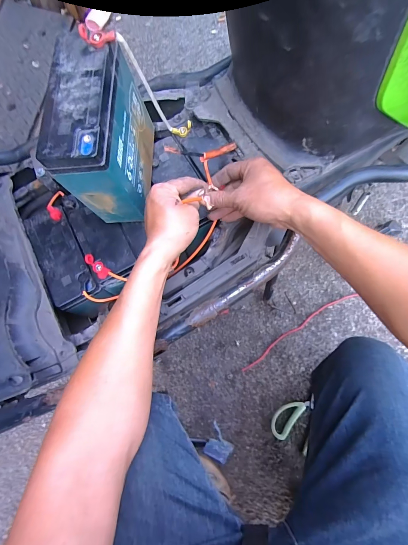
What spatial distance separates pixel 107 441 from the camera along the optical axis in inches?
10.06

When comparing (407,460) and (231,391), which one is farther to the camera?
(231,391)

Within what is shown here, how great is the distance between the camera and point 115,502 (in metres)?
0.248

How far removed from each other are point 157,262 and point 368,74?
0.284 metres

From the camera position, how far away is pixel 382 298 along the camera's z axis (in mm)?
272

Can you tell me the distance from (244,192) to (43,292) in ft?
1.130

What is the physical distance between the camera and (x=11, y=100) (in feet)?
3.233

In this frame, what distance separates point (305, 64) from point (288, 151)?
0.137m

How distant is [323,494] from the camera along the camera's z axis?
0.375 meters

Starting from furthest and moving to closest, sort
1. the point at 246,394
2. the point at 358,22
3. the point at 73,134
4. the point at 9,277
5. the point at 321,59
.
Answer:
the point at 246,394 → the point at 9,277 → the point at 73,134 → the point at 321,59 → the point at 358,22

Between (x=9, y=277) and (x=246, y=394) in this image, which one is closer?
(x=9, y=277)

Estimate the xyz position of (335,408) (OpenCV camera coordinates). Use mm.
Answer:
(212, 218, 460)

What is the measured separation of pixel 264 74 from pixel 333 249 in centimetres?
23.2

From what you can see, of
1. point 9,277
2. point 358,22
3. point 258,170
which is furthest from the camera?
point 9,277

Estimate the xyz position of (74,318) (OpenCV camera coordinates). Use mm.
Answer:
(-256, 91, 564)

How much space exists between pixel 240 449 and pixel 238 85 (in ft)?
2.403

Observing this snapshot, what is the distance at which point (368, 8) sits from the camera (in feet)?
0.743

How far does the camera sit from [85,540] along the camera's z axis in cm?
20.5

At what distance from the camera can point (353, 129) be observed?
353 millimetres

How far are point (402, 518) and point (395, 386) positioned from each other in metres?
0.166

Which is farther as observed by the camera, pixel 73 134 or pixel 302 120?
pixel 302 120

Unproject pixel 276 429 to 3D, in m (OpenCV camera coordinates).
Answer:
(0.167, 0.363, 0.663)

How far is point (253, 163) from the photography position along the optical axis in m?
0.361
